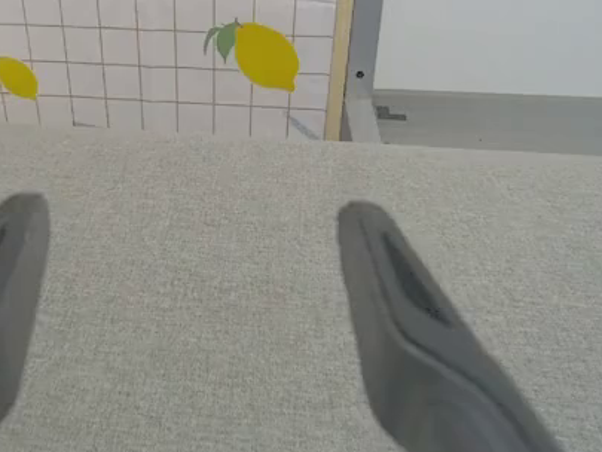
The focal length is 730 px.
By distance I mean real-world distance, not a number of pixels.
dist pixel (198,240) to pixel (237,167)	3.0 in
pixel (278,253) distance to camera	13.5 in
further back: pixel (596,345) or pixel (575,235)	pixel (575,235)
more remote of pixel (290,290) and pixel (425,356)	pixel (290,290)
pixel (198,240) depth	13.6 in
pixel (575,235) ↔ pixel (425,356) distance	12.3 in
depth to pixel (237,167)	16.1 in
